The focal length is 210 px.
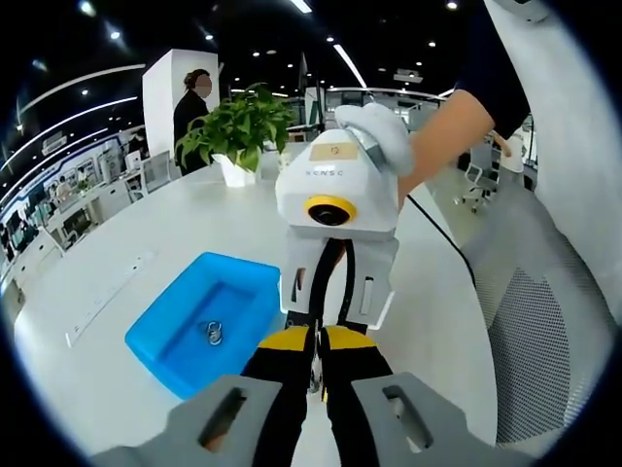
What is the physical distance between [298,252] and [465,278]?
0.868ft

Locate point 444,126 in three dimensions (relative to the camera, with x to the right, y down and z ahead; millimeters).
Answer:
(137, -114, 164)

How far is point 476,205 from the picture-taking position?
8.051 feet

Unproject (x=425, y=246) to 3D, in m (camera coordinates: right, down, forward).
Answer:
(0.195, 0.022, 0.327)

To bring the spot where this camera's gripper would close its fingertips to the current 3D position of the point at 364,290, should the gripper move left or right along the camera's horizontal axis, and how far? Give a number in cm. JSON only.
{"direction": "right", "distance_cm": 3.0}

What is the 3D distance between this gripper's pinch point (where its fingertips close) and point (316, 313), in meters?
0.025

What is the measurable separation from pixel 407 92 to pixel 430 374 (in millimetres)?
6563

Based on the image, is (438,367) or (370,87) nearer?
(438,367)

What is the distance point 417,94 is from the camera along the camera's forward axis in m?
4.412

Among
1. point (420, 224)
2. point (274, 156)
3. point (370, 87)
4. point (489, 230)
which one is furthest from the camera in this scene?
point (370, 87)

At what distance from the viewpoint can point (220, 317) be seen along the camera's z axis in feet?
0.716

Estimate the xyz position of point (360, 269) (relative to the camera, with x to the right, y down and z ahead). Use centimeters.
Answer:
(3.1, 2.4, 14.0)

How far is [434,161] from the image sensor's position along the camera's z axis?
7.03 inches

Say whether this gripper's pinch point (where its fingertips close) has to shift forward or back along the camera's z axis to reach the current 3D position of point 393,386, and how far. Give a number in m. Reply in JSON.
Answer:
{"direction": "back", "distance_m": 0.066}

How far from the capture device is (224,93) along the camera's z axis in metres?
2.919

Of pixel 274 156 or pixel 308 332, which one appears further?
pixel 274 156

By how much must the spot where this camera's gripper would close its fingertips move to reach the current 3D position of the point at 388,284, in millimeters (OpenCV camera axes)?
(47, -24, 16)

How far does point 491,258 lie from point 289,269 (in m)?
0.324

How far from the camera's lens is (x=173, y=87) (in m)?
1.842

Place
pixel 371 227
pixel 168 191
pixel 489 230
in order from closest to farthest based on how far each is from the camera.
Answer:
pixel 371 227
pixel 489 230
pixel 168 191

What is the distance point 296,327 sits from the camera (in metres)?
0.112

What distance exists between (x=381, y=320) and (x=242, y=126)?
53.9cm

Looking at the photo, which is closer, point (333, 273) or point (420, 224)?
point (333, 273)

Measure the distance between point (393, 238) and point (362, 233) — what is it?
0.084 feet

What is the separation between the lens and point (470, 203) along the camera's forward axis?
2.514m

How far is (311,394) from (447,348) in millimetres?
150

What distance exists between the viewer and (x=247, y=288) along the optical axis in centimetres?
24.9
